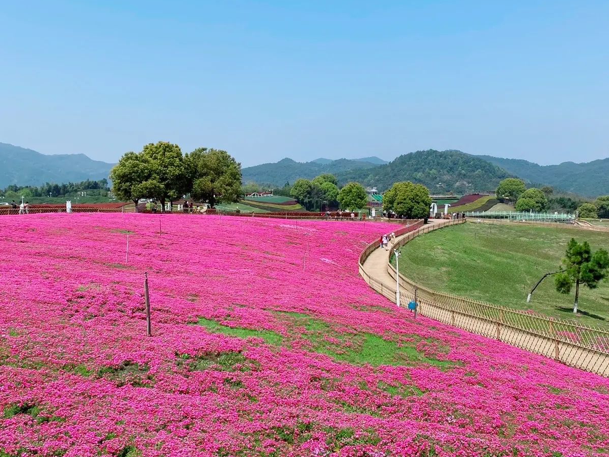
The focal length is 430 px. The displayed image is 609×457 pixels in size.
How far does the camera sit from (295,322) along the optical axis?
64.4 feet

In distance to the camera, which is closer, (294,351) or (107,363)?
(107,363)

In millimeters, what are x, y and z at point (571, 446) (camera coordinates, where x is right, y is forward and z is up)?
(7355, 12121, -6005)

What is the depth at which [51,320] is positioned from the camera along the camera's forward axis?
1547cm

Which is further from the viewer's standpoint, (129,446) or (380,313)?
(380,313)

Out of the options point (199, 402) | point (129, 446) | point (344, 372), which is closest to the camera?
point (129, 446)

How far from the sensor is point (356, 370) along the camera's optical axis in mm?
15269

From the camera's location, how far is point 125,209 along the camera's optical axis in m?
77.8

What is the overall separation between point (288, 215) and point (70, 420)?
215 ft

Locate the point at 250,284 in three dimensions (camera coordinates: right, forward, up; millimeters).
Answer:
(-3193, 25820, -3329)

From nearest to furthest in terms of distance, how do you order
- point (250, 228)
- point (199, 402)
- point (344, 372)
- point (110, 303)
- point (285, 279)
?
point (199, 402) < point (344, 372) < point (110, 303) < point (285, 279) < point (250, 228)

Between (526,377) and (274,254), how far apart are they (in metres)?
25.5

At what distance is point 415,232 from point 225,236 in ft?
121

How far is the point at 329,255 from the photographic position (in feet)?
150

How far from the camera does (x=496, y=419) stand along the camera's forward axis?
43.3 ft

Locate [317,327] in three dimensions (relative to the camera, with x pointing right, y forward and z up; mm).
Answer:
(588, 19457, -4415)

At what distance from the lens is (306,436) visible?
1094cm

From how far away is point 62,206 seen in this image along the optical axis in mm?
59581

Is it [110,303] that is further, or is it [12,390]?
[110,303]

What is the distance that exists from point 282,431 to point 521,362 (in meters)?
13.5

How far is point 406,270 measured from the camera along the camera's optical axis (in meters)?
47.4

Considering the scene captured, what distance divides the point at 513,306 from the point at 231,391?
109 feet

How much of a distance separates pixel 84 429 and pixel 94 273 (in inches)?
556
